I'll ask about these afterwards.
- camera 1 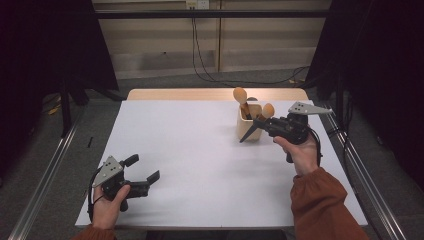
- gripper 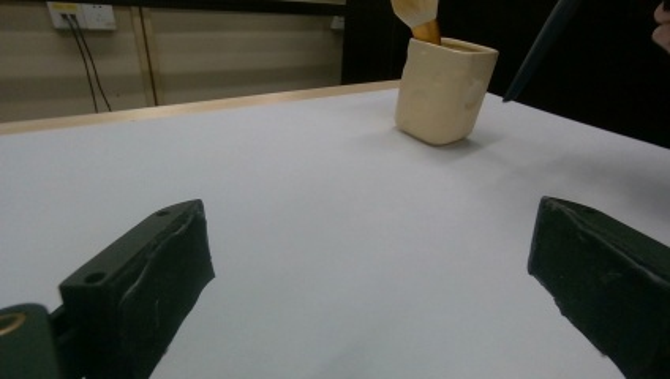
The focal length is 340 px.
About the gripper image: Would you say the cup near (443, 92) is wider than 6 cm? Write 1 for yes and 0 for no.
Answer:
1
